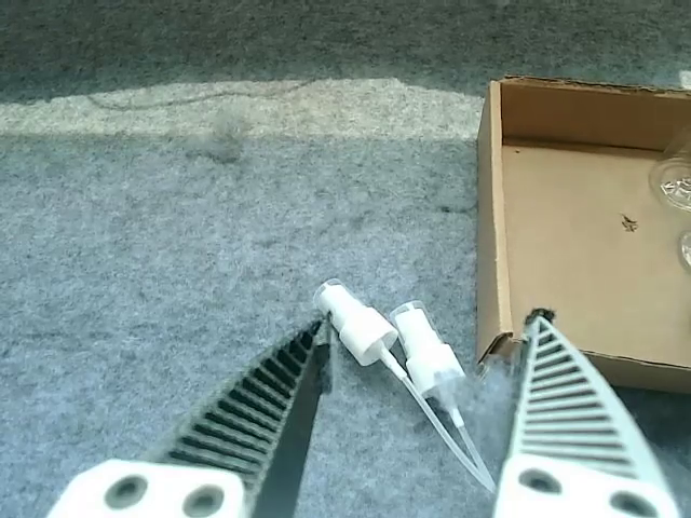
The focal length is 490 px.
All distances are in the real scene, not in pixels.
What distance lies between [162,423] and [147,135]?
18.1 cm

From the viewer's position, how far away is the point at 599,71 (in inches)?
13.04

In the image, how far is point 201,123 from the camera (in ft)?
1.03

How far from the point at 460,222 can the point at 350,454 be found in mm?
136

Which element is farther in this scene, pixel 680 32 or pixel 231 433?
pixel 680 32

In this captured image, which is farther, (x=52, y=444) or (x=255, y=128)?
(x=255, y=128)

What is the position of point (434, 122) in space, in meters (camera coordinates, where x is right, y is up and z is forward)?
(0.057, 0.086, 0.311)

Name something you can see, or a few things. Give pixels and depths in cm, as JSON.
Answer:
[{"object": "box floor", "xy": [583, 249], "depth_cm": 26.0}]

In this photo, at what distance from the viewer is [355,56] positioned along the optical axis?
0.34 metres

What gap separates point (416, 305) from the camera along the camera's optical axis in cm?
24.7

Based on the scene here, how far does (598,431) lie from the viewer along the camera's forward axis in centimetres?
8.4

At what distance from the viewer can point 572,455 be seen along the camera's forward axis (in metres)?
0.08

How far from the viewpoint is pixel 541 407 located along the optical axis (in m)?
0.09

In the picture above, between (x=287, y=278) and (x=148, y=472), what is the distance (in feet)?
0.60

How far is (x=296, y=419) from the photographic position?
10.0 cm

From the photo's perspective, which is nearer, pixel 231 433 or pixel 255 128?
pixel 231 433

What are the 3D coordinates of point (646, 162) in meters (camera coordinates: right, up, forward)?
(0.177, 0.056, 0.288)

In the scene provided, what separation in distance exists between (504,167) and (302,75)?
0.493ft
